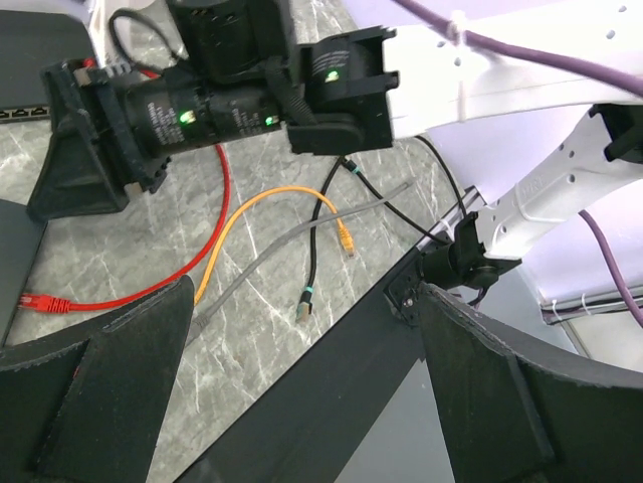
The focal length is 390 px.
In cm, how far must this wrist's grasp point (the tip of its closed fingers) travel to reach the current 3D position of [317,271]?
34.6

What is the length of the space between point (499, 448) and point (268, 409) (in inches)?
13.70

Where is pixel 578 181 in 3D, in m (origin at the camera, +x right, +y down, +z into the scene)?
(0.231, -0.056, 0.348)

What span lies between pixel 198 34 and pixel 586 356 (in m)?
0.898

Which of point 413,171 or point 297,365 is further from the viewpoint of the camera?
point 413,171

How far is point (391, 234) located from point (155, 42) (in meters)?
0.406

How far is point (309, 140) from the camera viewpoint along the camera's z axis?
0.280 metres

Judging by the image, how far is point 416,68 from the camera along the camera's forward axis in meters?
0.253

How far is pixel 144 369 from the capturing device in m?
0.109

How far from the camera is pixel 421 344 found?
0.551 m

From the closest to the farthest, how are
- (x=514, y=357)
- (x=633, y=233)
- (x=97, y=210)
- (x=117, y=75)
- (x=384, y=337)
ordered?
(x=514, y=357) → (x=117, y=75) → (x=97, y=210) → (x=384, y=337) → (x=633, y=233)

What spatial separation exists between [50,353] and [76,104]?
0.748ft

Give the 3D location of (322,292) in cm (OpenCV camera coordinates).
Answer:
(0.2, 5.9, 48.7)

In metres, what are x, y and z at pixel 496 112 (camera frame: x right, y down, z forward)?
(0.123, -0.092, 0.272)

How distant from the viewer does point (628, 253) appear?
0.663m

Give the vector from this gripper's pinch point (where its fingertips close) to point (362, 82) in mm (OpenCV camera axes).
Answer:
(34, -124, 108)

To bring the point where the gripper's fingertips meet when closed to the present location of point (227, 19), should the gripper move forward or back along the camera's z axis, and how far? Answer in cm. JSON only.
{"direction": "forward", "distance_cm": 7.0}

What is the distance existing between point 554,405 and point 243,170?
45.5cm

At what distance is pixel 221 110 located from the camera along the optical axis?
0.906ft

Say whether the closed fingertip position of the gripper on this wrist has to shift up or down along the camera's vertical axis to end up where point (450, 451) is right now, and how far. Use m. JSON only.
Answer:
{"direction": "down", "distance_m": 0.042}

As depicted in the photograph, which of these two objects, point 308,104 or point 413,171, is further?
point 413,171

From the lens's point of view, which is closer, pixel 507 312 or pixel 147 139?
pixel 147 139

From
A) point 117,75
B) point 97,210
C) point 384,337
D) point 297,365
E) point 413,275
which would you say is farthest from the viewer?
point 413,275

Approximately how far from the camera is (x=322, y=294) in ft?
1.596

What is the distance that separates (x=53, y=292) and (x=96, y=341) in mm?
297

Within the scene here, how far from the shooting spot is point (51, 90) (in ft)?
0.804

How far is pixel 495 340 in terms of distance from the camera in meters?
0.089
